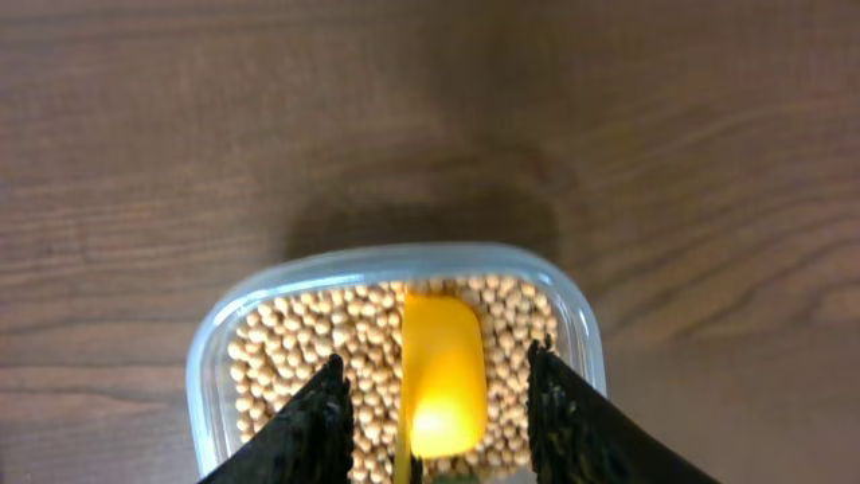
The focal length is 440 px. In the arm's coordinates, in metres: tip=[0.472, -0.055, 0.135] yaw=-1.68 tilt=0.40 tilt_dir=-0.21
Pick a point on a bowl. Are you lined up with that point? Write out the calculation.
Bowl: pixel (413, 261)
Where the gripper would land: (418, 321)
Gap right in the picture ≈ -0.002 m
Gap up in the picture ≈ 0.024 m
Picture right, in the arm's axes = (cos(yaw), sin(yaw)) = (cos(-1.68), sin(-1.68)) = (-0.109, -0.994)
Picture up, in the arm's axes = (-sin(yaw), cos(yaw)) = (0.994, -0.109)
Move = gap right * picture right + gap up * picture up = -0.002 * (-0.109, -0.994) + 0.024 * (0.994, -0.109) = (0.024, -0.001) m
New position = tip + move = (0.472, -0.055) + (0.024, -0.001) = (0.496, -0.056) m
Distance to move = sqrt(0.024^2 + (-0.001)^2) = 0.024 m
Lined up (within 0.02 m)? 0.024 >= 0.02, so no
